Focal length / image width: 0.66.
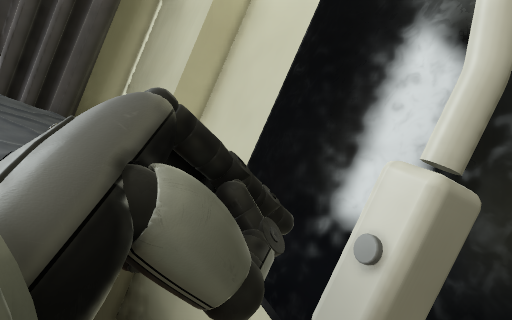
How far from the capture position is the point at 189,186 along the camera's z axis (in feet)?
0.264

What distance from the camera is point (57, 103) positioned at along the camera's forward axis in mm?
2189

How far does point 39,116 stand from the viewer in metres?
1.656

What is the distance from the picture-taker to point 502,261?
32.1 centimetres

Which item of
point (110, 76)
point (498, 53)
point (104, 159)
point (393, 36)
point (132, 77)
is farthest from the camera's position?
point (110, 76)

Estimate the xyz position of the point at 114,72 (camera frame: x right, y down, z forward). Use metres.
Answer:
(-1.031, -0.638, 2.508)

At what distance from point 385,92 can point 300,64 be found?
265 mm

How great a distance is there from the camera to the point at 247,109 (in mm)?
1010

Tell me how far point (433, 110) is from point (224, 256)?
42.8cm

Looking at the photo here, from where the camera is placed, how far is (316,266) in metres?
0.510

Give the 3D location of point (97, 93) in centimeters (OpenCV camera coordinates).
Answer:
(-115.0, -48.2, 249.6)

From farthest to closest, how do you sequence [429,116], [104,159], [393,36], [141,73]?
[141,73] > [393,36] > [429,116] > [104,159]

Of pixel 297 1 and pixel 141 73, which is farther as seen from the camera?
pixel 141 73

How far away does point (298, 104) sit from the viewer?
69.0 centimetres

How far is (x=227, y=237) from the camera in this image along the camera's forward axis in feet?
0.276

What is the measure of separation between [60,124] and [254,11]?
125.3cm

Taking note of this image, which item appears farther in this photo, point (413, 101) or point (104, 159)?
point (413, 101)

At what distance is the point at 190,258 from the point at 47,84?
2591 millimetres

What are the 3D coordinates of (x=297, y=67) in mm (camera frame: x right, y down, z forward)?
(89, -199, 739)

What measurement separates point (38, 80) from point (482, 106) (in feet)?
8.133

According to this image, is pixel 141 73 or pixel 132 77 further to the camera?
pixel 132 77

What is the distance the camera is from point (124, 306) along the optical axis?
134.1 cm

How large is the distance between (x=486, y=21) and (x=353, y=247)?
138 millimetres
